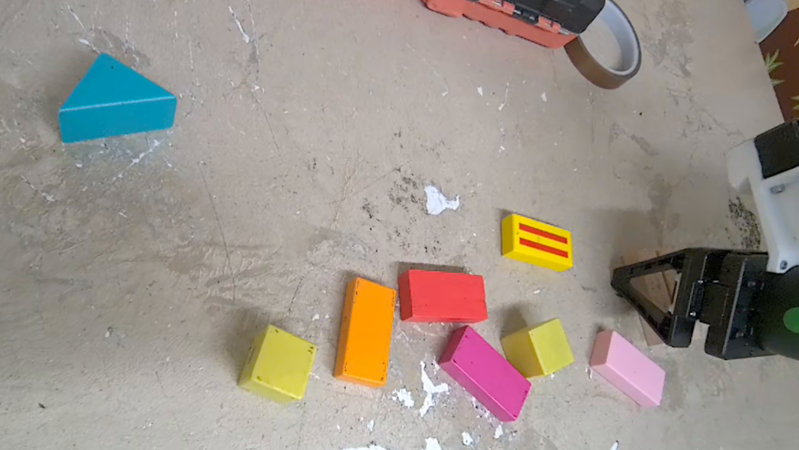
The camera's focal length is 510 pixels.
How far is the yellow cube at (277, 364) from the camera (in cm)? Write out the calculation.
Physical span ≈ 3.3 cm
Endpoints: (248, 353), (308, 376)
Span in pixels = √((308 − 248)² + (376 − 353)²) = 64 px
Depth = focal length × physical span / span in pixels = 510 × 3.3 / 64 = 26.3 cm
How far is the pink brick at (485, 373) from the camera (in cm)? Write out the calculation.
Physical span ≈ 6.6 cm
Endpoints: (449, 340), (522, 407)
Span in pixels = √((522 − 449)² + (407 − 340)²) = 99 px
Depth = focal length × physical span / span in pixels = 510 × 6.6 / 99 = 34.0 cm
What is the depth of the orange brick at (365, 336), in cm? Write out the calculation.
Physical span ≈ 5.8 cm
Endpoints: (359, 383), (374, 282)
Span in pixels = √((374 − 359)² + (383 − 282)²) = 102 px
Depth = focal length × physical span / span in pixels = 510 × 5.8 / 102 = 29.0 cm
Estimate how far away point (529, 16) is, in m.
0.412
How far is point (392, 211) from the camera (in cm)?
35.0
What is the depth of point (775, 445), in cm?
46.5
